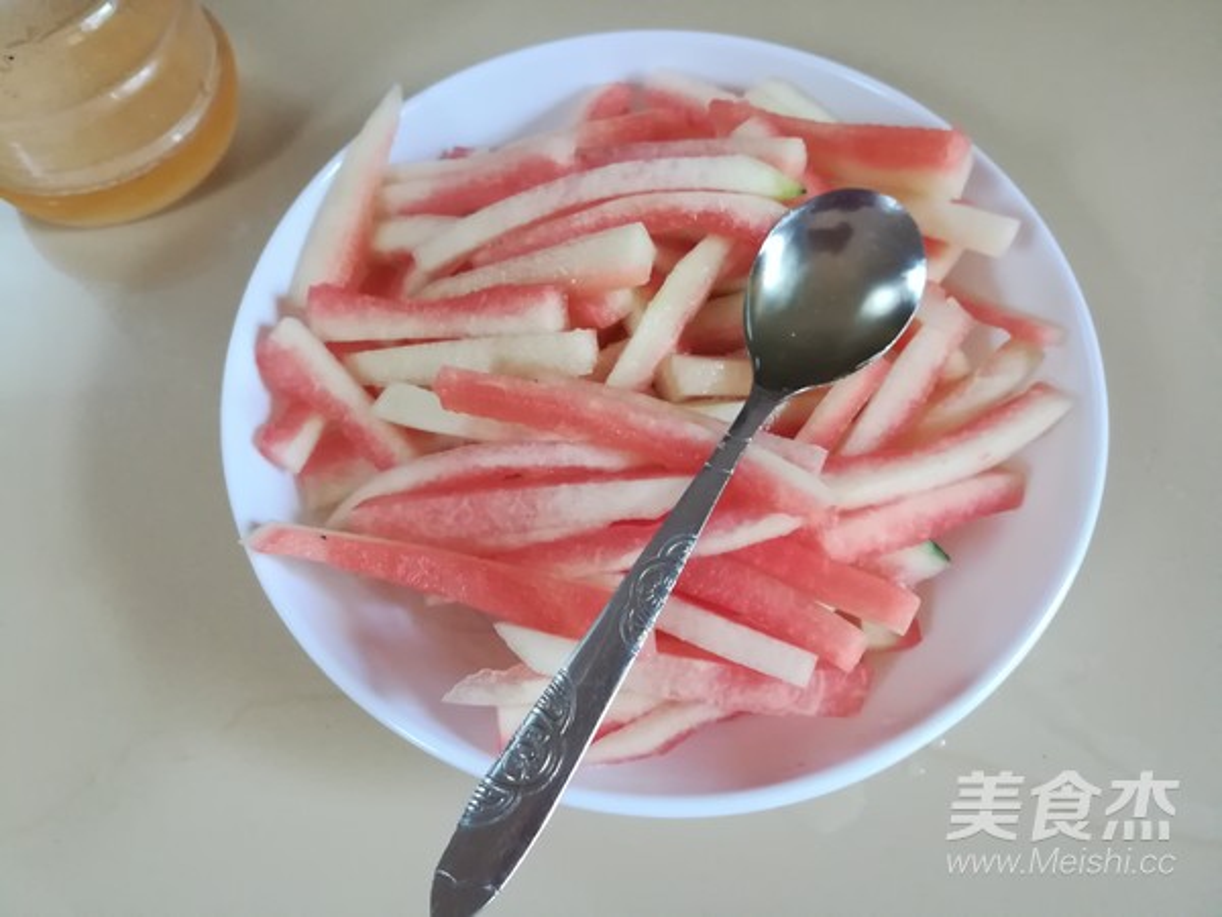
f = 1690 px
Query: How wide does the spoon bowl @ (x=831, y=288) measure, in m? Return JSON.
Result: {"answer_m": 0.041}
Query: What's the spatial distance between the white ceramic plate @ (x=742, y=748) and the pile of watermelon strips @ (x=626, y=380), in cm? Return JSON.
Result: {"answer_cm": 9.5}
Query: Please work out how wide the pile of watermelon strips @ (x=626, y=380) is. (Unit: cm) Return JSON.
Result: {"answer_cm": 19.3}
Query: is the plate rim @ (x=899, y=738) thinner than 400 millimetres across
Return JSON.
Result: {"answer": true}
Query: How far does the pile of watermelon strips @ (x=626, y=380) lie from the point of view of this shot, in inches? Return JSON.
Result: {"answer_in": 16.6}
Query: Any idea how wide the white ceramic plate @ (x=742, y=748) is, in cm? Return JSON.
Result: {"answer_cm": 21.3}
